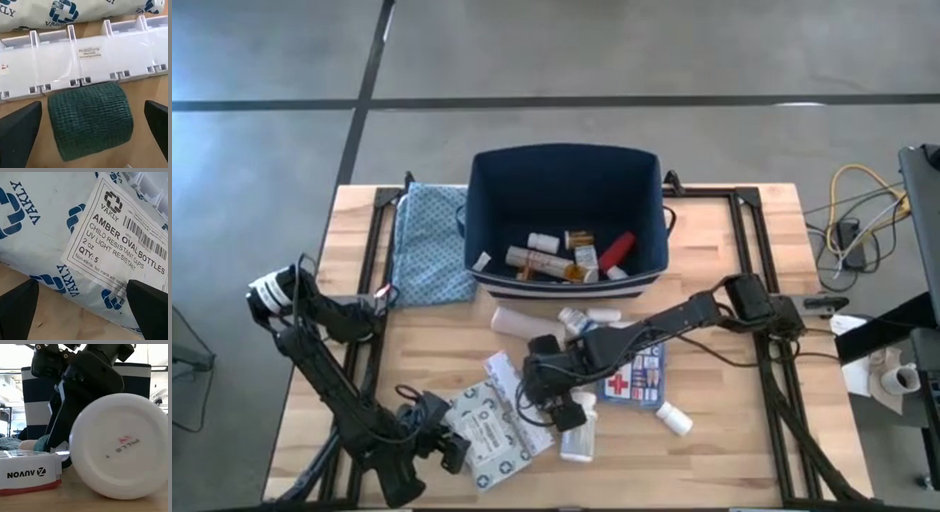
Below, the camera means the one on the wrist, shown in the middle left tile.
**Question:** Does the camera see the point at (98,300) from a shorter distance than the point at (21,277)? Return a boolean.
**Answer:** True

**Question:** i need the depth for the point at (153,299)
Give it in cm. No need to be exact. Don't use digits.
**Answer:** Eight centimetres.

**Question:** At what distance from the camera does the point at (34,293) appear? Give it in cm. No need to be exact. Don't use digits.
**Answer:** Nine centimetres.

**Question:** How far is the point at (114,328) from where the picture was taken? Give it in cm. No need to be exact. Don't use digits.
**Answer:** Eighteen centimetres.

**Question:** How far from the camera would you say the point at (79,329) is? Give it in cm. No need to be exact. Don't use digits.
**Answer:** Sixteen centimetres.

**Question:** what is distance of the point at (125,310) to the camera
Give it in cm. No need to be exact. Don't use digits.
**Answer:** Eleven centimetres.

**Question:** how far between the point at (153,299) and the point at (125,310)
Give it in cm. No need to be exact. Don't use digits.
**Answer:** Four centimetres.

